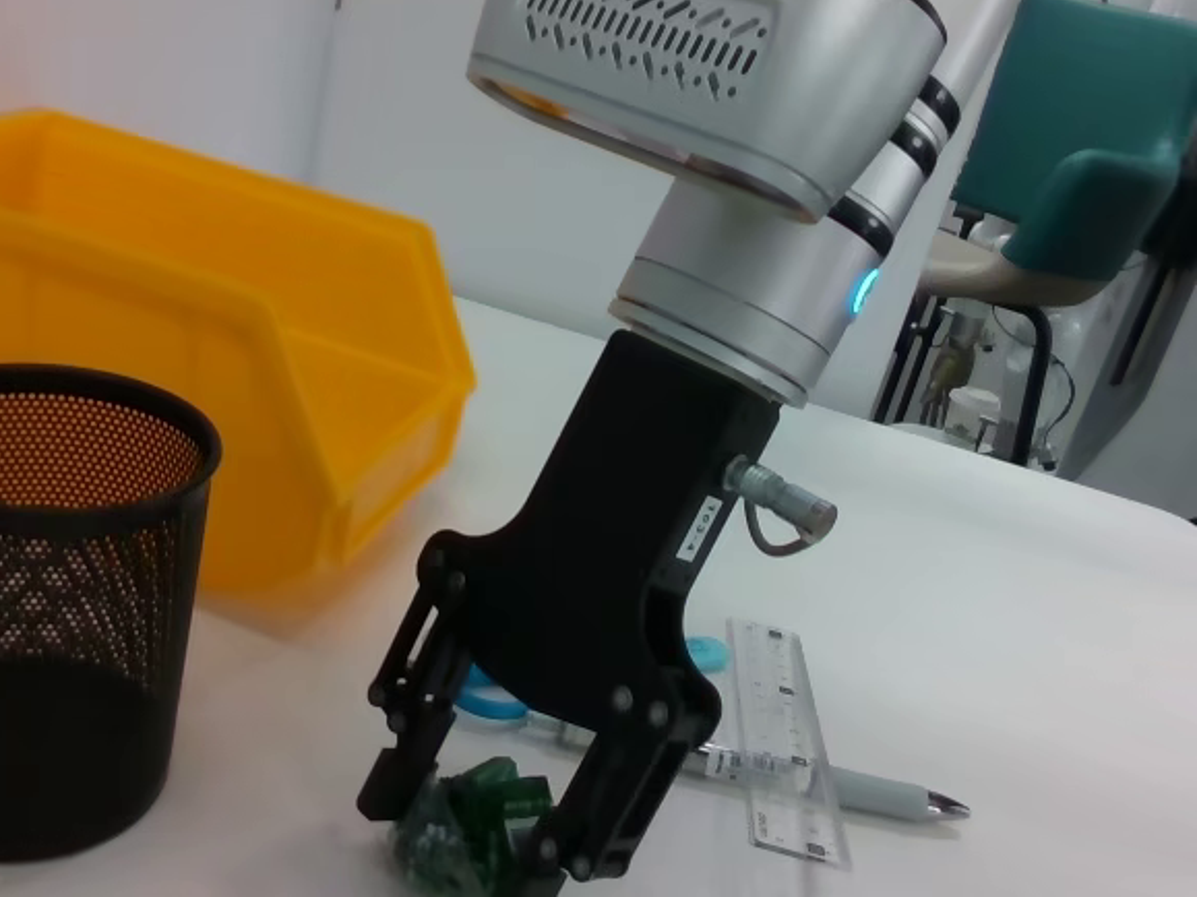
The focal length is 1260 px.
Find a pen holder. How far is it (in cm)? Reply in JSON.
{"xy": [50, 658], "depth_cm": 30.5}
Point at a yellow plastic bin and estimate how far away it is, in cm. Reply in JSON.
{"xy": [46, 236], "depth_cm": 41.5}
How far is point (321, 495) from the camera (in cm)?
41.5
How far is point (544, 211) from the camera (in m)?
0.83
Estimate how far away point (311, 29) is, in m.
0.80
